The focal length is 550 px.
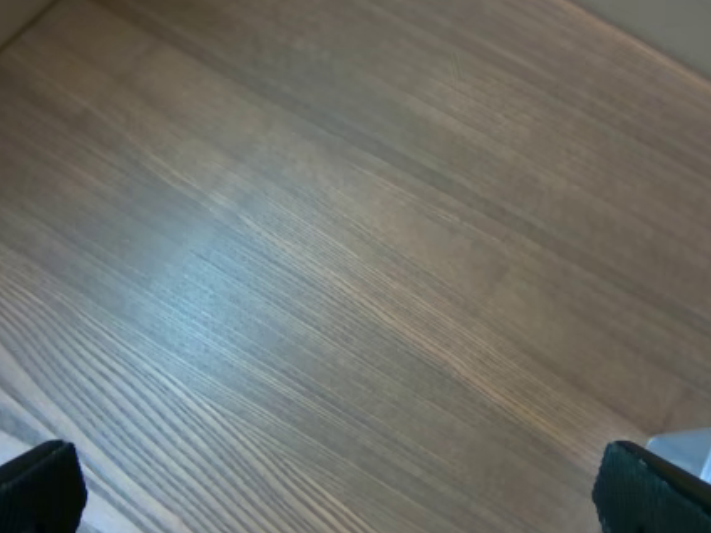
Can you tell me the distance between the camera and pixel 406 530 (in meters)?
0.374

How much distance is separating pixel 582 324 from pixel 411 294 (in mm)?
138

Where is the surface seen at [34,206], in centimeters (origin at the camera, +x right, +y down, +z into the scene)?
(-25.6, -4.7, 42.7)

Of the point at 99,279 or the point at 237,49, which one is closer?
the point at 99,279

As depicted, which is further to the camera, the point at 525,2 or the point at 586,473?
the point at 525,2

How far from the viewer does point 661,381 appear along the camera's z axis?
424 millimetres

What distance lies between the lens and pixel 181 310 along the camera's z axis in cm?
41.0

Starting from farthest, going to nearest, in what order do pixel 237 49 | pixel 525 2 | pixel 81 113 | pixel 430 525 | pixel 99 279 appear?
pixel 525 2, pixel 237 49, pixel 81 113, pixel 99 279, pixel 430 525

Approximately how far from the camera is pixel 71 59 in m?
0.473

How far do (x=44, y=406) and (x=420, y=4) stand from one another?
473 mm

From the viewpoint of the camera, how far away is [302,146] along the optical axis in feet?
1.520

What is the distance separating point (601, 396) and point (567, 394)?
2.7cm

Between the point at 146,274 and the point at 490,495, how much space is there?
30.3 cm

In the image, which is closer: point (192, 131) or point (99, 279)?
point (99, 279)

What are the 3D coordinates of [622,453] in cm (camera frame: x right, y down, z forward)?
(4.4, 3.0, 8.9)

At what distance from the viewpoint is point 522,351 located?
422 mm

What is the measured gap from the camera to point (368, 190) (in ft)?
1.495

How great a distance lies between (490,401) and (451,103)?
0.261 meters

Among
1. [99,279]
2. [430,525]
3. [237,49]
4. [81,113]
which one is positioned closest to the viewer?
[430,525]

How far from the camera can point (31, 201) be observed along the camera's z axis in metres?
0.427

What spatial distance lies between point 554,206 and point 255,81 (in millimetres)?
281

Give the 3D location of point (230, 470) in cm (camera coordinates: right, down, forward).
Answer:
(-8.8, 14.3, 37.7)

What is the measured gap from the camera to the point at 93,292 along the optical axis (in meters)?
0.408
